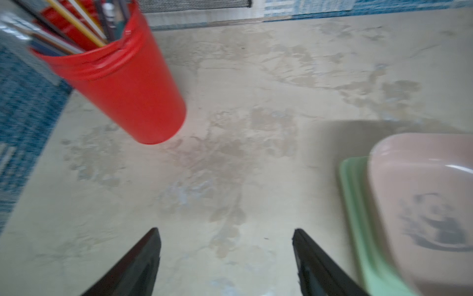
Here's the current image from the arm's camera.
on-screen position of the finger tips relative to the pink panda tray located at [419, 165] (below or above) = Below
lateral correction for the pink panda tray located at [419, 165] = Right
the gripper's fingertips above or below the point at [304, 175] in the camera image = Below
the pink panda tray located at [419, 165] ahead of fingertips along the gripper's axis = 118mm
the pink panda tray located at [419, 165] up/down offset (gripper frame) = 34mm down
